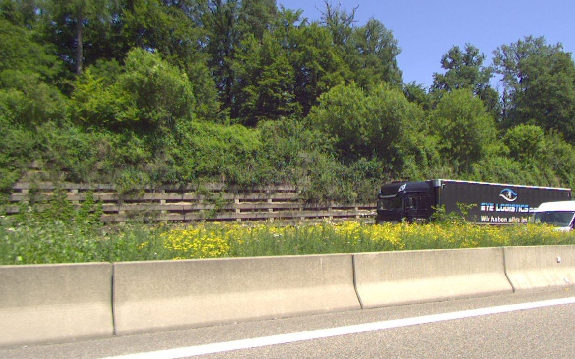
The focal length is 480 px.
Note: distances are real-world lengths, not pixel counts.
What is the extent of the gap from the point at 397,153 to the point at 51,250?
3511cm

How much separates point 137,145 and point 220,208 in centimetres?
615

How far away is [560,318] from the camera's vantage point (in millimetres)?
6541

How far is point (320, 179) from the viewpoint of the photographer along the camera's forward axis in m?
34.8

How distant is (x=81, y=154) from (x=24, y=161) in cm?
282

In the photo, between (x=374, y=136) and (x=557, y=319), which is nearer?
(x=557, y=319)

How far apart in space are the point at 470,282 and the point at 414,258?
4.09 feet

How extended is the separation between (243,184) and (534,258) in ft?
77.9

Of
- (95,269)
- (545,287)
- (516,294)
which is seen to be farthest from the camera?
(545,287)

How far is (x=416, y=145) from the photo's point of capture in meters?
40.3

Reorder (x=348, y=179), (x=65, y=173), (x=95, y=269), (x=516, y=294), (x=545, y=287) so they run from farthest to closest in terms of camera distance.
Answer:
(x=348, y=179) → (x=65, y=173) → (x=545, y=287) → (x=516, y=294) → (x=95, y=269)

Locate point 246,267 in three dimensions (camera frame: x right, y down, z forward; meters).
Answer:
(-0.55, 1.16, 6.52)

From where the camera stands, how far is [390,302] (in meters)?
7.42

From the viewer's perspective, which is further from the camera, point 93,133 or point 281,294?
point 93,133

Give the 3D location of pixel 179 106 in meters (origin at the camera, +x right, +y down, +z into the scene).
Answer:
(-6.77, -4.37, 30.83)

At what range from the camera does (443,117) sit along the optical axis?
4262cm

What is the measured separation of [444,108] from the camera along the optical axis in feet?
146

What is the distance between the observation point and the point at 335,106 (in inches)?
1525

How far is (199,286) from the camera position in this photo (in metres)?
6.16

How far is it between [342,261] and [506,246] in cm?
391

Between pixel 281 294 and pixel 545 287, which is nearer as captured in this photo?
pixel 281 294

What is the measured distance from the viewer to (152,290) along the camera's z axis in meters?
5.87

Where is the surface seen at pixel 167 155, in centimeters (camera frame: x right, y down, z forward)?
(-725, -138, 2958)
